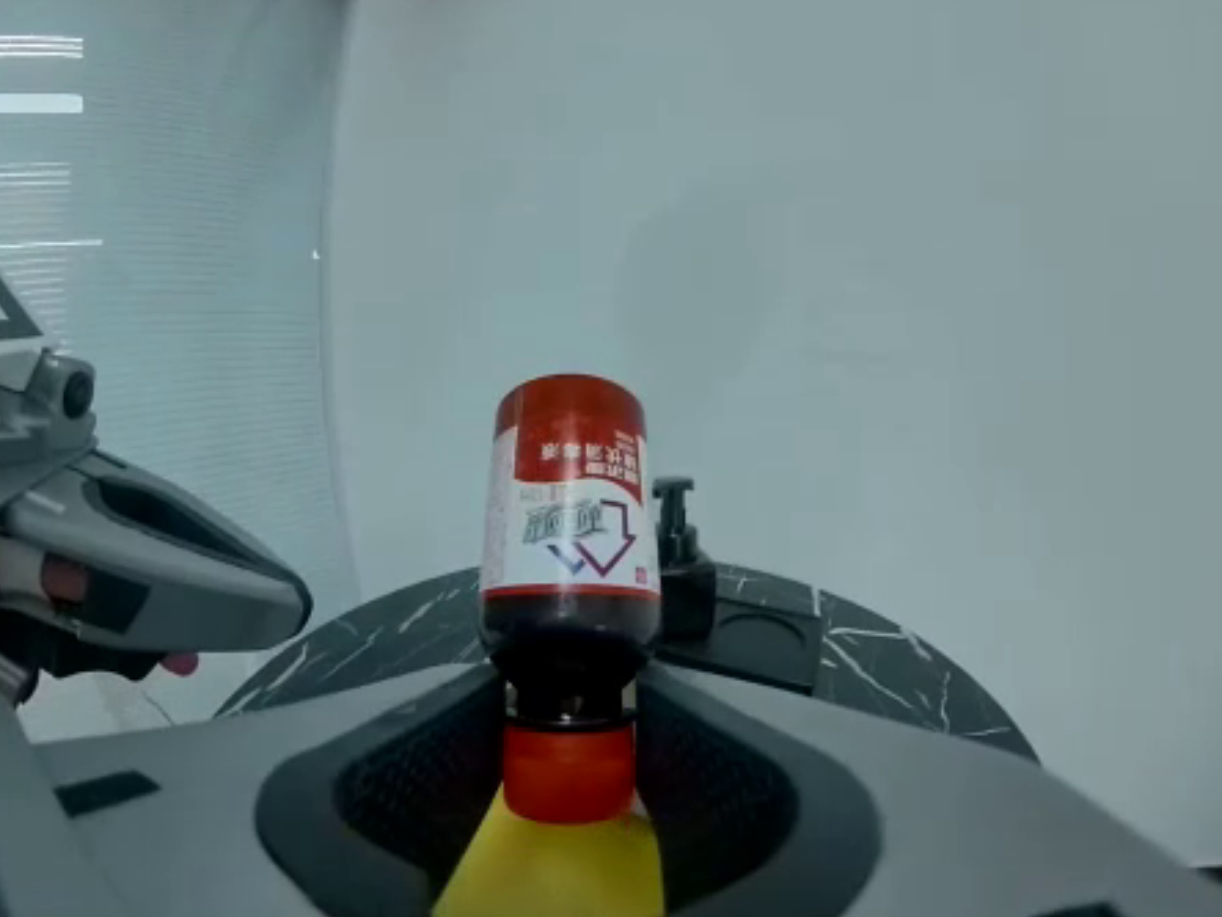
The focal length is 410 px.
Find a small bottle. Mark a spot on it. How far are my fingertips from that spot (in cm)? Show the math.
Where the fingertips would meet: at (554, 657), depth: about 10.7 cm
Small bottle: at (571, 568), depth: about 9.8 cm
Forward = object depth - fingertip depth = 9.8 - 10.7 = -0.9 cm
Right of the fingertips: about 0.5 cm
Down from the fingertips: about -2.7 cm
Total distance = sqrt(forward^2 + right^2 + down^2) = sqrt((-0.9)^2 + 0.5^2 + (-2.7)^2) = 2.9 cm
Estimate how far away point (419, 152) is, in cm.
86.9
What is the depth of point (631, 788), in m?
0.094
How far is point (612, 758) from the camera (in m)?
0.094
